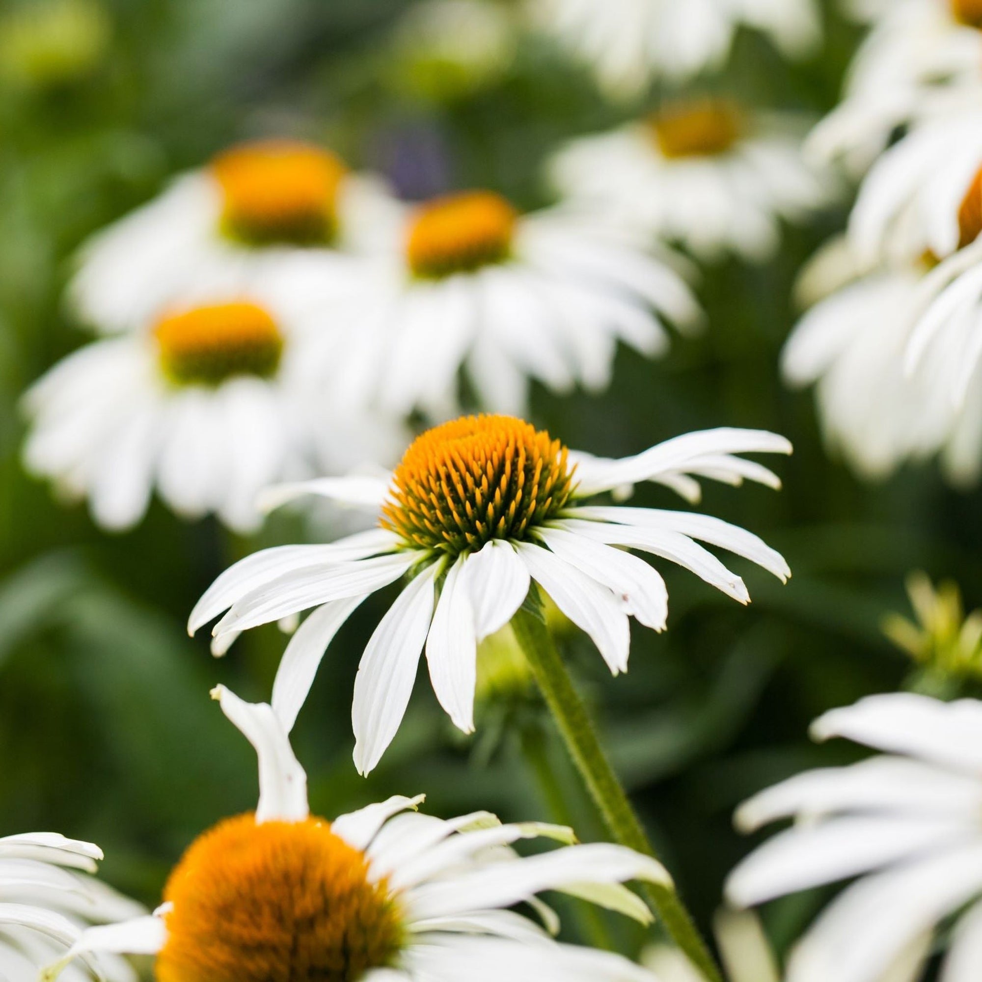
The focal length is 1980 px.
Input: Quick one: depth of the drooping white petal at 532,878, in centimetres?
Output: 25.4 cm.
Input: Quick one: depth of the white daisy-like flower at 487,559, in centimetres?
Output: 30.0 cm.
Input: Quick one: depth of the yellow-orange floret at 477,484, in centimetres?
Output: 32.3 cm.
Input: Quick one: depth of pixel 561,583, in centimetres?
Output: 29.2 cm.
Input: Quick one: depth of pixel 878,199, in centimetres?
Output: 38.9 cm.
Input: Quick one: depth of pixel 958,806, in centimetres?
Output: 24.6 cm.
